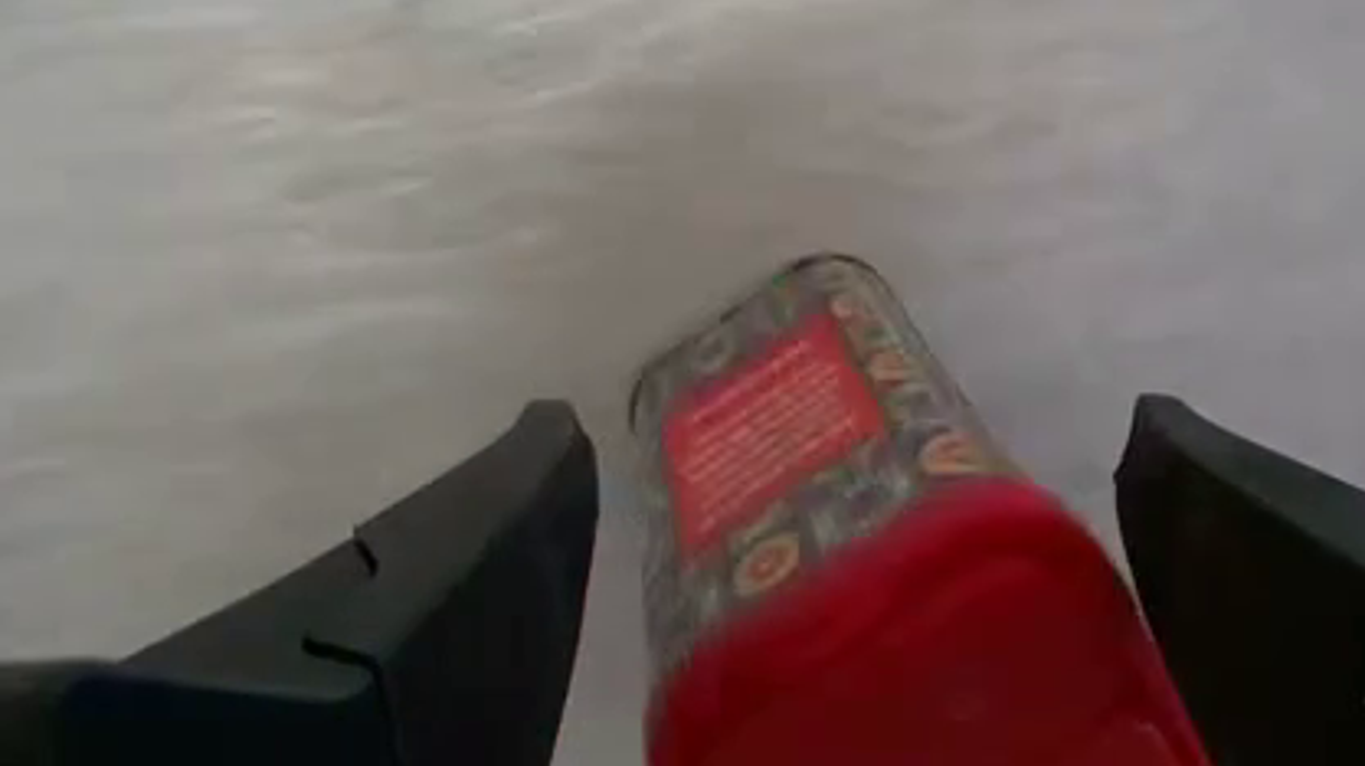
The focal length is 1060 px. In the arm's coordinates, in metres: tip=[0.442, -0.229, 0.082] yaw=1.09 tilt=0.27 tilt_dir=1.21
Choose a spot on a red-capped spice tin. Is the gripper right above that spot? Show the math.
Red-capped spice tin: at (780, 420)
Going straight down, the gripper lands at: (853, 457)
Offset right in the image ≈ 0.000 m
Offset up in the image ≈ -0.008 m, after correcting for the viewing angle (in raw pixels, the point is above the landing spot)
Image right, in the arm's axes = (cos(yaw), sin(yaw)) = (cos(1.09), sin(1.09)) = (0.462, 0.887)
Image up, in the arm's axes = (-sin(yaw), cos(yaw)) = (-0.887, 0.462)
Move = offset right × image right + offset up × image up = 0.000 × (0.462, 0.887) + (-0.008) × (-0.887, 0.462) = (0.007, -0.004) m
New position = tip + move = (0.442, -0.229) + (0.007, -0.004) = (0.449, -0.233) m
Length of the move = √(0.007² + (-0.004)²) = 0.008 m
Lined up (within 0.02 m)? 0.008 < 0.02, so yes
